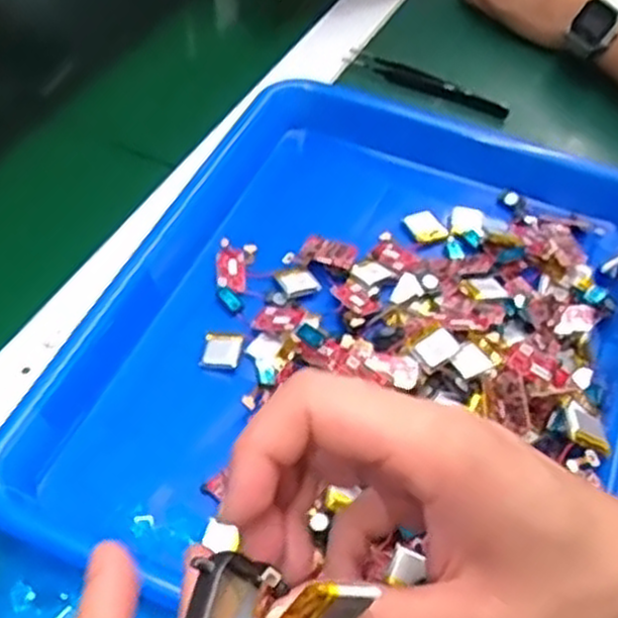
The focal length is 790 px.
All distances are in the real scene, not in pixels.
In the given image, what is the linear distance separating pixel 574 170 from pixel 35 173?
1.014 m

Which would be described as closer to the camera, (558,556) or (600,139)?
(558,556)

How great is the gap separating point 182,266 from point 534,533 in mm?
257

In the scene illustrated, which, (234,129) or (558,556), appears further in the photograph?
(234,129)

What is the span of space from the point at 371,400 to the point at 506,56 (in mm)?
467

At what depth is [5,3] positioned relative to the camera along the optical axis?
1245 mm

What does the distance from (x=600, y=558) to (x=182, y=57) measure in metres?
1.311

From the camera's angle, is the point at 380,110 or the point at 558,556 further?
the point at 380,110

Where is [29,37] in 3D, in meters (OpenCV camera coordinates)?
(-0.439, -0.422, 1.269)

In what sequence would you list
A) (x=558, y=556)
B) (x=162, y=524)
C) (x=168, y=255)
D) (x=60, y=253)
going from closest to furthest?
(x=558, y=556) < (x=162, y=524) < (x=168, y=255) < (x=60, y=253)

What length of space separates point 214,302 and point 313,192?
0.148 m

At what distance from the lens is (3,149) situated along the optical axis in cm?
125.6

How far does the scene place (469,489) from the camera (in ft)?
0.683

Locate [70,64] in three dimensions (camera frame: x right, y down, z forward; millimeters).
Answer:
(-387, -393, 1306)

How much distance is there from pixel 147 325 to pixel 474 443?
0.715ft

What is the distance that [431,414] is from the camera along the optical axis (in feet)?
0.708

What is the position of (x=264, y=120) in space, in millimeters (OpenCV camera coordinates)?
(-27, -110, 482)

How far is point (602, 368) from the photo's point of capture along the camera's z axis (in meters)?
0.398

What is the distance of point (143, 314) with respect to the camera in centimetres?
38.9

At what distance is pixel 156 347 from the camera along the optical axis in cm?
38.6

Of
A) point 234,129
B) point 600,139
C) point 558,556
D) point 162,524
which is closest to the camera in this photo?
point 558,556

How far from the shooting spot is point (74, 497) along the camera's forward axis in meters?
0.325

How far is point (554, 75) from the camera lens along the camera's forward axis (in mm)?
581
